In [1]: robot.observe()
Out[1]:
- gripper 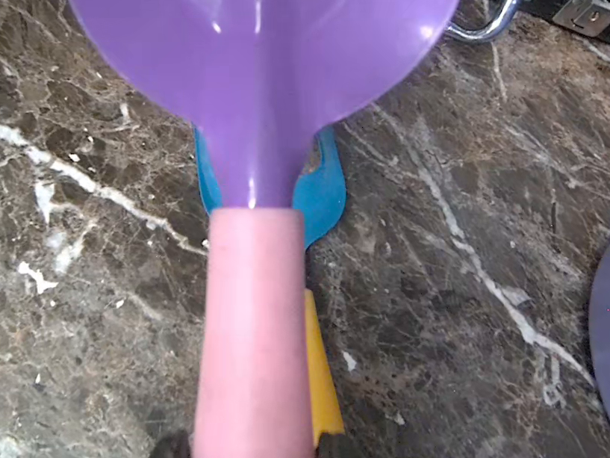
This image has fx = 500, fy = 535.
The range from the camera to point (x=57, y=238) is 21.8 centimetres.
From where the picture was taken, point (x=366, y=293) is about 24.7 centimetres away.
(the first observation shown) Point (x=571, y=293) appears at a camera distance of 27.3 centimetres.
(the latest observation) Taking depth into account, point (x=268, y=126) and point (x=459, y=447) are 19.6 centimetres apart.
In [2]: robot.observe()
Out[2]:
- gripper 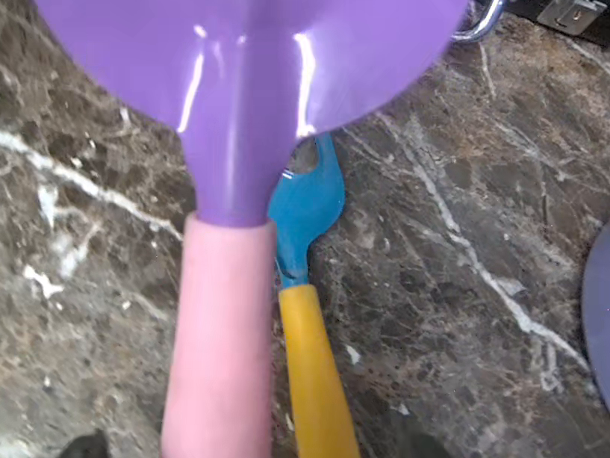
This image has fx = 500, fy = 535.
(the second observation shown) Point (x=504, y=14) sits 33.1 centimetres from the camera.
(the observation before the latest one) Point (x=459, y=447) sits 23.8 centimetres from the camera.
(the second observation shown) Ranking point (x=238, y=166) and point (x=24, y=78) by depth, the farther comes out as point (x=24, y=78).
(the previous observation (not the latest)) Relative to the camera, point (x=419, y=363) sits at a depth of 24.3 centimetres.
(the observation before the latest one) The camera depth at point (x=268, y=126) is 8.6 centimetres.
